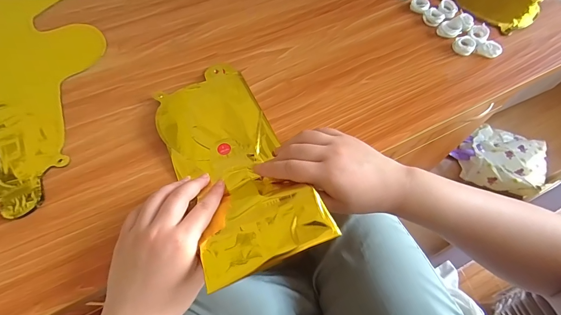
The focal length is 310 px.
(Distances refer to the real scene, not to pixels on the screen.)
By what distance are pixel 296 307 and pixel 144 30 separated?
1.611ft

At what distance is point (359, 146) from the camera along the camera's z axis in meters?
0.328

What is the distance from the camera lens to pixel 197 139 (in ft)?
1.201

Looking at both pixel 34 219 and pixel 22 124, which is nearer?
pixel 34 219

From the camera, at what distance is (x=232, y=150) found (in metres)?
0.362

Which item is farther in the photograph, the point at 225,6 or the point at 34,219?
the point at 225,6

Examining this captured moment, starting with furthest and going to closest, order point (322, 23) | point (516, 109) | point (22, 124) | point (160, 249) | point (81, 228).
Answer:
point (516, 109) > point (322, 23) > point (22, 124) > point (81, 228) > point (160, 249)

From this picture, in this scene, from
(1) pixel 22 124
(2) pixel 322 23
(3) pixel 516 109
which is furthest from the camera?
(3) pixel 516 109

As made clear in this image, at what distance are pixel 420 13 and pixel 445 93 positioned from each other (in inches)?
5.89

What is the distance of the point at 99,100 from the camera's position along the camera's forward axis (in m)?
0.394

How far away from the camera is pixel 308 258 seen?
1.887 ft

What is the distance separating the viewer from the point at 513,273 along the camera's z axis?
0.324 metres

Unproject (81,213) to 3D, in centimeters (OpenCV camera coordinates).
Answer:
(-20.9, 6.0, 32.8)

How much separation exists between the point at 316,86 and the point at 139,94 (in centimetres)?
23.0

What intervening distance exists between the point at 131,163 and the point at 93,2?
28.7 centimetres

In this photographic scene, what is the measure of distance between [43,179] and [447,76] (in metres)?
0.520

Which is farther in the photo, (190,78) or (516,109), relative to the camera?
(516,109)

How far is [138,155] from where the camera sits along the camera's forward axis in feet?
1.194

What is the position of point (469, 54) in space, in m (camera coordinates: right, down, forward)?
(0.272, -0.148, 0.436)

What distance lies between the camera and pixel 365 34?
454 mm

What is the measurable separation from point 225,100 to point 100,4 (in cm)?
26.8

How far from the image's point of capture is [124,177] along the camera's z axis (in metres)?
0.352

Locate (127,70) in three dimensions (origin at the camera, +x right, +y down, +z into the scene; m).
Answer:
(-0.204, -0.116, 0.415)
